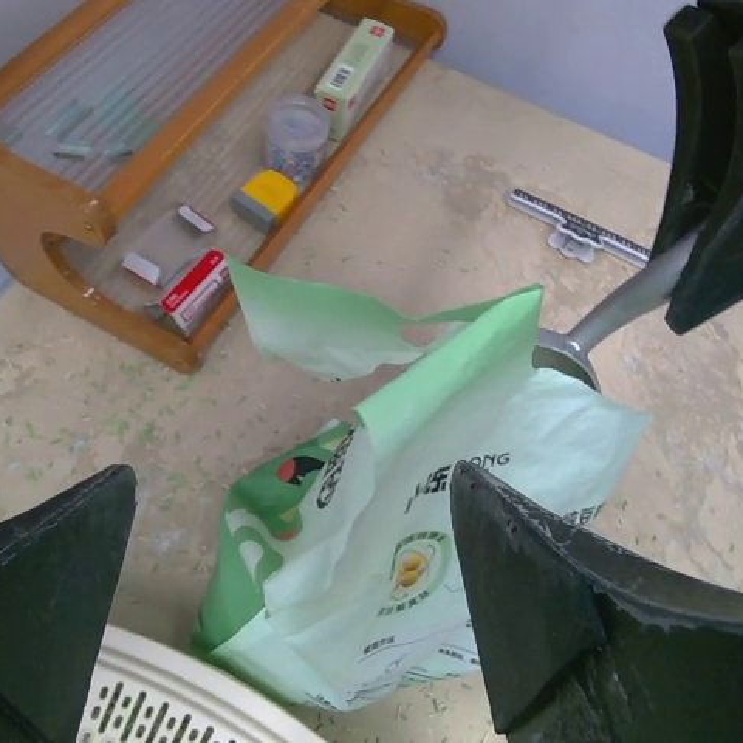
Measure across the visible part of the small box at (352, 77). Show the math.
Physical size ≈ 4.8 cm
Opposite edges: (332, 64), (372, 90)
Apparent size = √((372 - 332)² + (90 - 64)²) = 48 px
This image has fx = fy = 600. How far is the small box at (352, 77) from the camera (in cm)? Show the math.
Depth = focal length · physical size / apparent size = 600 · 4.8 / 48 = 60.0 cm
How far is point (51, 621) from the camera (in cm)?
10.1
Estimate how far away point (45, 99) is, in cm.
40.1
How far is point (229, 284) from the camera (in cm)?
50.5
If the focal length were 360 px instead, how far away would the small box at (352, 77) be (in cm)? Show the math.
Depth = focal length · physical size / apparent size = 360 · 4.8 / 48 = 36.0 cm
